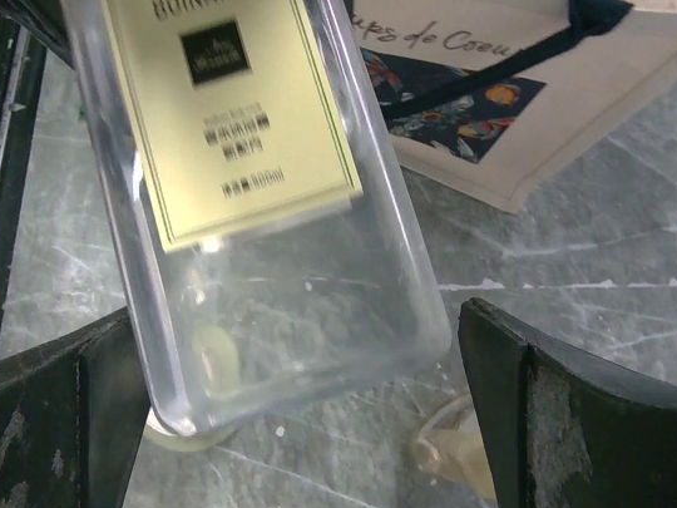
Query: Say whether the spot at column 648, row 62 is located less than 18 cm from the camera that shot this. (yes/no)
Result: No.
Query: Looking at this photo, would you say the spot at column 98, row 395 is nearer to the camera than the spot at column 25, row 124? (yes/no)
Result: Yes.
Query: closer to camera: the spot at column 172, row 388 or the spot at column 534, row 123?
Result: The spot at column 172, row 388.
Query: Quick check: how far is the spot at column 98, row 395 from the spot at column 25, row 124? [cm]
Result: 44.4 cm.
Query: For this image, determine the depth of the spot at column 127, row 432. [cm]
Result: 11.8 cm.
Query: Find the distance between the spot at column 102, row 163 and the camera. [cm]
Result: 12.1 cm.
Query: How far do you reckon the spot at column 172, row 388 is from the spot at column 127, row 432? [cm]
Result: 2.0 cm.
